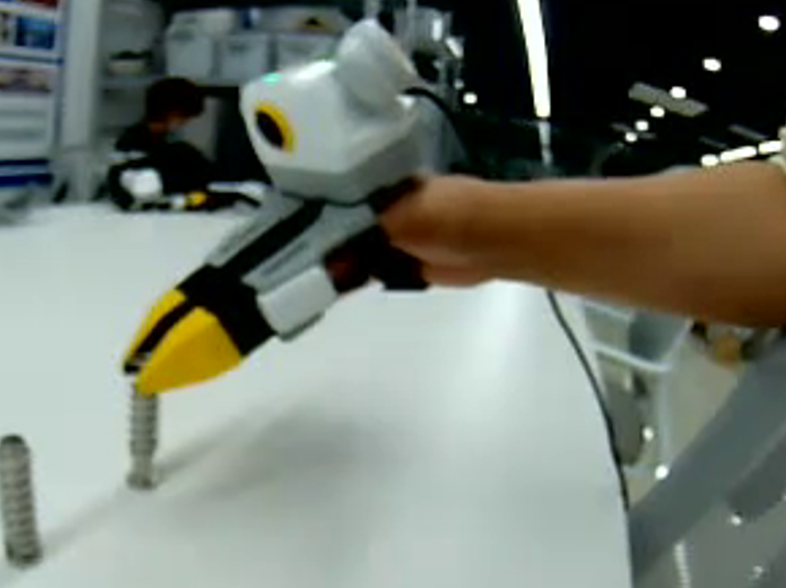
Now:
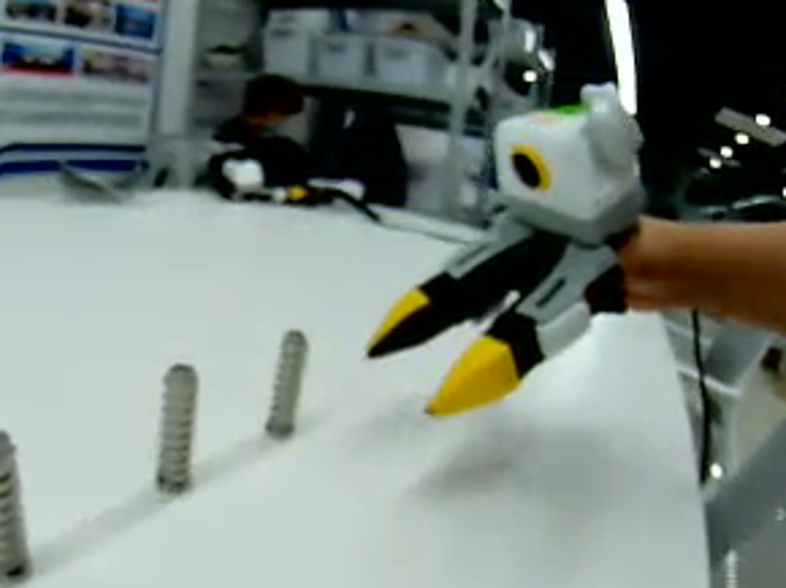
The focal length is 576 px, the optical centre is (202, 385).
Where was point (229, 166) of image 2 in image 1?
[126, 177]
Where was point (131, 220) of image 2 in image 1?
[24, 242]
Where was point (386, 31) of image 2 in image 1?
[290, 27]
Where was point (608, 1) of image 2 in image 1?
out of view
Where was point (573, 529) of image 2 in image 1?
[472, 563]
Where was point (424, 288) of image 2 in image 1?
moved
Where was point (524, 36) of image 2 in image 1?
[431, 24]
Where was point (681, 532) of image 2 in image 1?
[600, 548]
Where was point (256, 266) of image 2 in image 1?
[144, 285]
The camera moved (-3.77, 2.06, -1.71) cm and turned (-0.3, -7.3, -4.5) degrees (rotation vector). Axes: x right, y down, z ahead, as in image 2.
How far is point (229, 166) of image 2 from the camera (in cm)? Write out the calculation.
In image 1: (126, 177)
Lens distortion: too large to triangulate
Depth ≈ 130.5 cm
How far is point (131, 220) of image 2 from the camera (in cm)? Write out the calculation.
In image 1: (24, 242)
Lens distortion: too large to triangulate
Depth ≈ 91.6 cm
